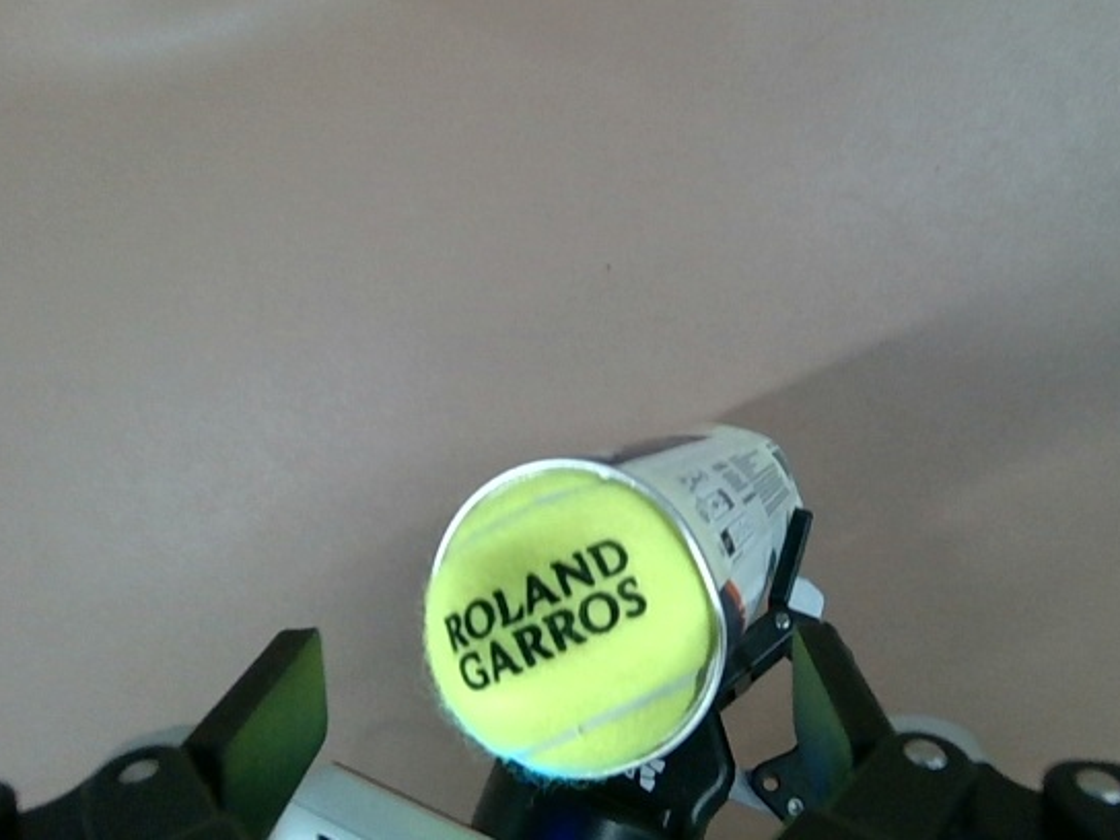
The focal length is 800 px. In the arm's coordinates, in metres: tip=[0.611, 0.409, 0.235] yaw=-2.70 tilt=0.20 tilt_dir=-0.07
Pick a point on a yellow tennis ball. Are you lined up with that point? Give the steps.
Yellow tennis ball: at (571, 620)
Spot straight below the gripper: (559, 639)
Offset right in the image ≈ 0.004 m
Offset up in the image ≈ 0.007 m
Image right, in the arm's axes = (cos(yaw), sin(yaw)) = (cos(-2.70), sin(-2.70)) = (-0.904, -0.427)
Image up, in the arm's axes = (-sin(yaw), cos(yaw)) = (0.427, -0.904)
Move = offset right × image right + offset up × image up = 0.004 × (-0.904, -0.427) + 0.007 × (0.427, -0.904) = (-0.001, -0.008) m
Target = tip + move = (0.611, 0.409) + (-0.001, -0.008) = (0.610, 0.401) m
Length of the move = √((-0.001)² + (-0.008)²) = 0.008 m
Lined up (within 0.02 m)? 0.008 < 0.02, so yes
